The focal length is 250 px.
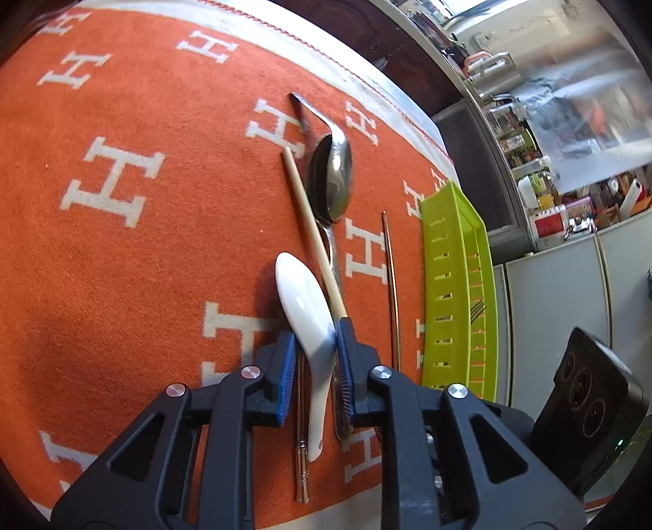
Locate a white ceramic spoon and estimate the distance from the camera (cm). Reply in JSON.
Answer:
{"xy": [306, 310], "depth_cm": 11.0}

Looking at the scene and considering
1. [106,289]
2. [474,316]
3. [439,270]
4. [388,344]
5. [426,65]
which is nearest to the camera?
[106,289]

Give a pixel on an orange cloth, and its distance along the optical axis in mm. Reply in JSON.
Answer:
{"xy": [135, 253], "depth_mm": 86}

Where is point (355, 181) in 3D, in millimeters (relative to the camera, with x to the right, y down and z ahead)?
(29, -59, 191)

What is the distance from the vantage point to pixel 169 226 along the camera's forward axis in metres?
0.098

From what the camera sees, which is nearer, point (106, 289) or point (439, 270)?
point (106, 289)

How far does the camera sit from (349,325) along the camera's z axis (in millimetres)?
110

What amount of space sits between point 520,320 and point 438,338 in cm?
58.0

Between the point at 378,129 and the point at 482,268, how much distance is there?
0.209 meters

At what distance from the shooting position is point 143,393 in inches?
2.83

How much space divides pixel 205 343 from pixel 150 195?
0.234ft

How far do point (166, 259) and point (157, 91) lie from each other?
0.348ft

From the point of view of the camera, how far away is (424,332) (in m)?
0.196

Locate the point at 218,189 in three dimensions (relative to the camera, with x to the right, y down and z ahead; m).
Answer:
(-0.052, -0.034, 0.118)

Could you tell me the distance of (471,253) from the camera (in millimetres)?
283

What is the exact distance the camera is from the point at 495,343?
8.58 inches

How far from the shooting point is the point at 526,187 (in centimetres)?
57.0

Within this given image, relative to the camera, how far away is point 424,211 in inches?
9.61

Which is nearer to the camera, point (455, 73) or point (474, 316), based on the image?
point (474, 316)
